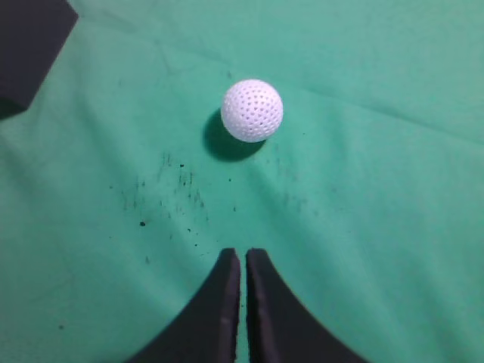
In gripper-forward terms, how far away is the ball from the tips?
130 millimetres.
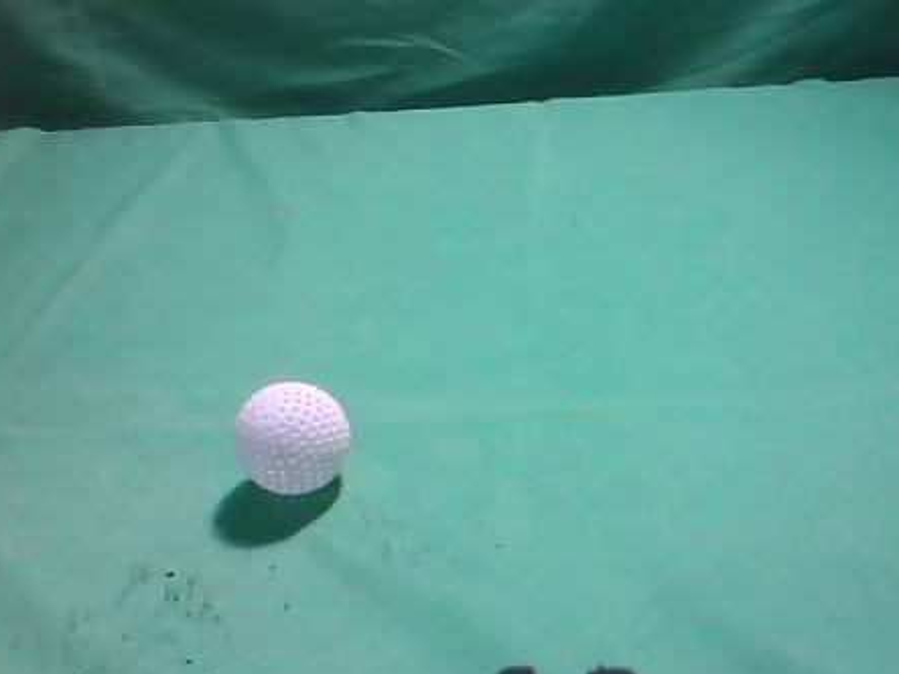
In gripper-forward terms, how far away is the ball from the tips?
220 millimetres.
